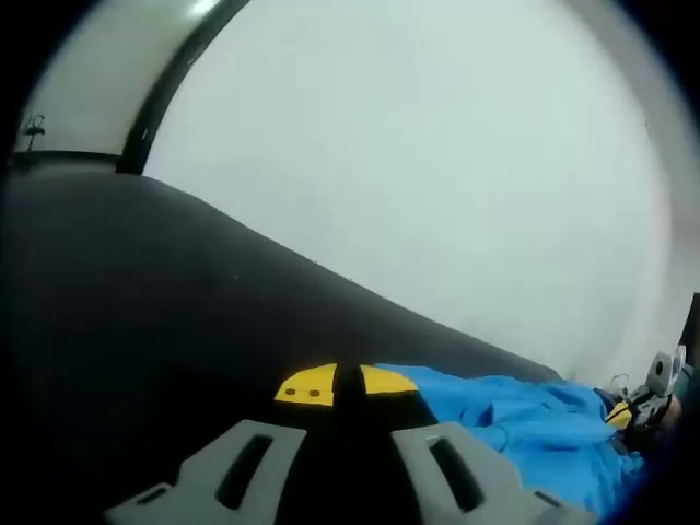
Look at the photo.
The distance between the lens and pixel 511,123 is 308mm.
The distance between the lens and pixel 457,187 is 344mm.
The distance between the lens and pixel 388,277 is 383mm.
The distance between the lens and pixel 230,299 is 162mm.
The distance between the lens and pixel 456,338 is 357mm.
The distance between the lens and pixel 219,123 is 313mm.
